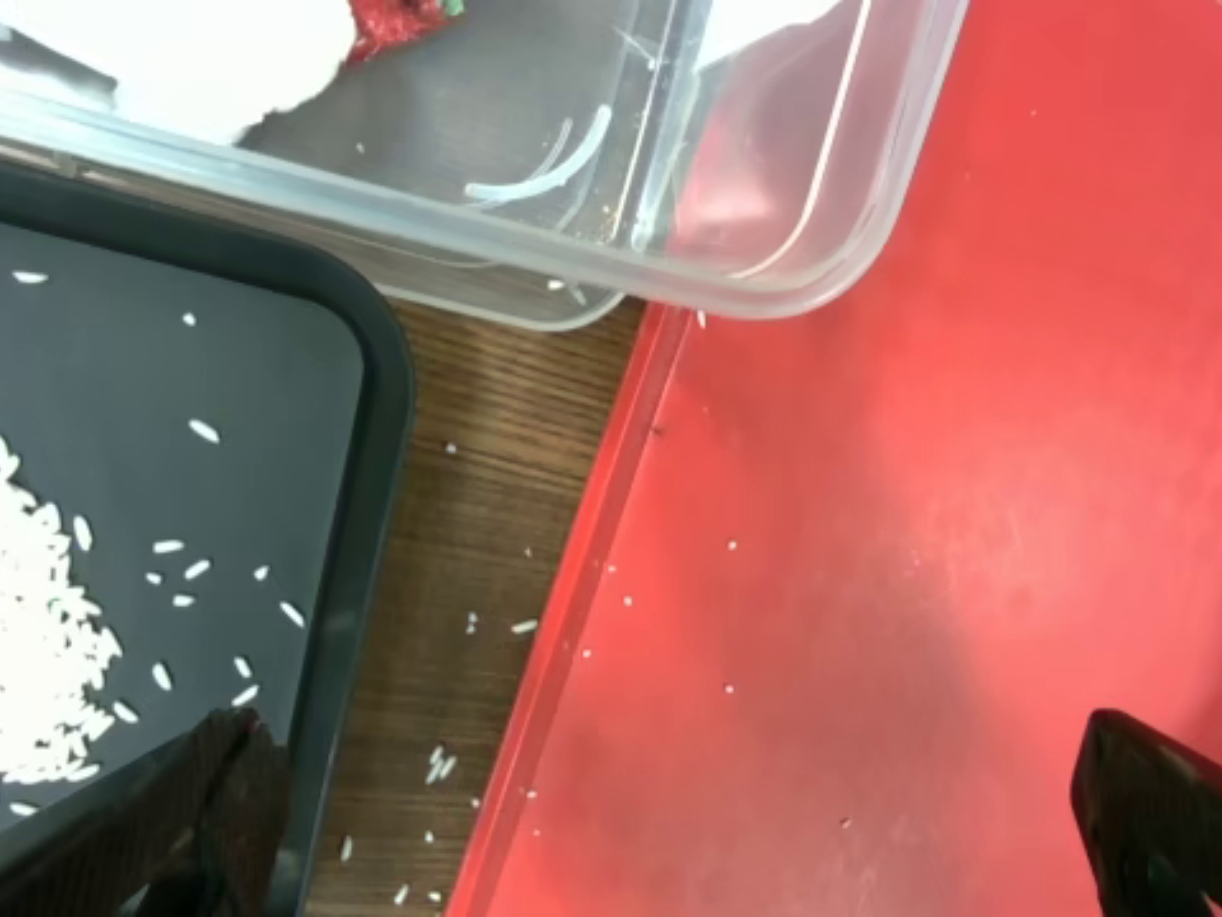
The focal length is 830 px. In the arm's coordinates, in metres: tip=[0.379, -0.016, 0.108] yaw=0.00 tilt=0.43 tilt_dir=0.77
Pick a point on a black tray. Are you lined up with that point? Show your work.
Black tray: at (286, 368)
Spot straight below the gripper: (527, 523)
Offset right in the picture ≈ -0.053 m
Offset up in the picture ≈ 0.039 m
Picture right, in the arm's axes = (cos(yaw), sin(yaw)) = (cos(0.00), sin(0.00)) = (1.000, 0.000)
Picture up, in the arm's axes = (-sin(yaw), cos(yaw)) = (0.000, 1.000)
Move = offset right · picture right + offset up · picture up = -0.053 · (1.000, 0.000) + 0.039 · (0.000, 1.000) = (-0.053, 0.039) m
Target = tip + move = (0.379, -0.016) + (-0.053, 0.039) = (0.326, 0.023) m
Distance to move = √((-0.053)² + 0.039²) = 0.066 m
Lined up (within 0.02 m)? 0.066 ≥ 0.02, so no
